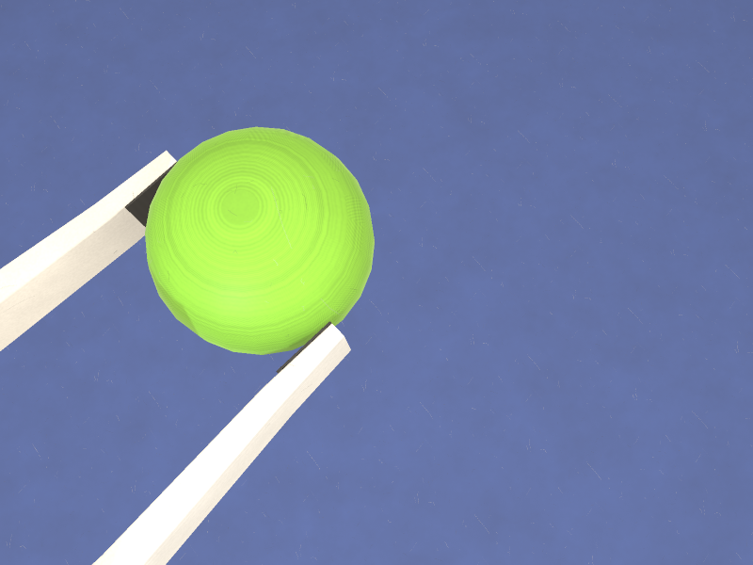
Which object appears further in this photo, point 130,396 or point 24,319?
point 130,396

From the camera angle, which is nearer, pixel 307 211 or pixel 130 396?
pixel 307 211

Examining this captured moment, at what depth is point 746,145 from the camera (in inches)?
49.69

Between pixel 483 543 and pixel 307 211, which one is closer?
pixel 307 211

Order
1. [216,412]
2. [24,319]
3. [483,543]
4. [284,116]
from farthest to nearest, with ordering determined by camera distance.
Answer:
[284,116] → [216,412] → [483,543] → [24,319]

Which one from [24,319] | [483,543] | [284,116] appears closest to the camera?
[24,319]

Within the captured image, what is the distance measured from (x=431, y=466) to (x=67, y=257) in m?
0.878

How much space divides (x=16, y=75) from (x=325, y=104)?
48.6 centimetres

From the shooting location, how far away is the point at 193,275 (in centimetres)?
21.4

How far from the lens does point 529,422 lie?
109.1 centimetres

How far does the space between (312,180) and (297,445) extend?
896 mm

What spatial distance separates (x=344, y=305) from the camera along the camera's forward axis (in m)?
0.230

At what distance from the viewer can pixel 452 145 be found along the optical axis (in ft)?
4.139

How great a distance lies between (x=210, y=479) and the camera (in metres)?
0.218

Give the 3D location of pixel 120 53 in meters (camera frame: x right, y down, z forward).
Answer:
(-0.406, -0.363, 1.331)

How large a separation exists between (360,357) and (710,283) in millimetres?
497

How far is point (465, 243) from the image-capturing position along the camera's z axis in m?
1.195

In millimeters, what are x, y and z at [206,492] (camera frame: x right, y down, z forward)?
(-44, 54, 218)

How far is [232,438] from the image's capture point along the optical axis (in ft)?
0.723

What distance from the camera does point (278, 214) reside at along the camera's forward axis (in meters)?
0.212

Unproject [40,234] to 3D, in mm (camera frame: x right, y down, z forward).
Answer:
(-479, -68, 1200)

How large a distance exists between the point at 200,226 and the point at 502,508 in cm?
90.7

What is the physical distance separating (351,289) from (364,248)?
0.012 m
